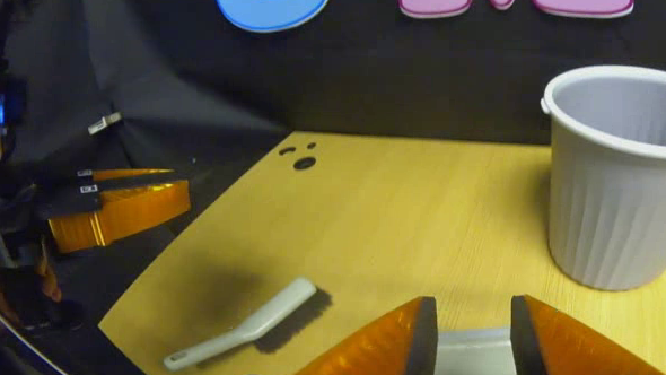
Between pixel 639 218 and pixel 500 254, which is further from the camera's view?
pixel 500 254

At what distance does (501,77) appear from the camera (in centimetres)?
54.7

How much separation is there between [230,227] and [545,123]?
0.676 m

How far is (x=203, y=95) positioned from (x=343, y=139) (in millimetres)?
429

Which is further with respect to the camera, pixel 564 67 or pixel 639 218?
pixel 564 67

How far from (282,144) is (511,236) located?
689 millimetres

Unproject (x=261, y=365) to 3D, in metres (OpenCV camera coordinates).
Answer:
(-0.126, 0.278, 0.451)

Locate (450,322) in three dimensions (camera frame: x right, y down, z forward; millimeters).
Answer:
(135, 199, 417)

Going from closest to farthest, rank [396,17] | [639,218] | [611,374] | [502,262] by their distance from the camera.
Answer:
[611,374] → [639,218] → [502,262] → [396,17]

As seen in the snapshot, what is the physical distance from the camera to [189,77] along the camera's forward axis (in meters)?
0.945

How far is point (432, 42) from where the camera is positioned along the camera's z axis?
0.555m

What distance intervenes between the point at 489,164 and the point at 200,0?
2.523ft

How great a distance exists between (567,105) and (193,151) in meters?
1.006

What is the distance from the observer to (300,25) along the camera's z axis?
0.651m

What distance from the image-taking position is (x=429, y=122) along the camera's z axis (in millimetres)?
728

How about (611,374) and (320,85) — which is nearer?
(611,374)

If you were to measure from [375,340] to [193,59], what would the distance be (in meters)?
0.952

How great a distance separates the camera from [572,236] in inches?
13.71

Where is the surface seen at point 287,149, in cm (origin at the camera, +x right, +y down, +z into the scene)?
(-12.5, -10.9, 96.3)

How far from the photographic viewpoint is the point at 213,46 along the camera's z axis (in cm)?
80.1

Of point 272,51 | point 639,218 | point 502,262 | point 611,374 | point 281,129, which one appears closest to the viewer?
point 611,374

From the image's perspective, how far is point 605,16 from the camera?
354mm

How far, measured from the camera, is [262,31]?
27.11 inches
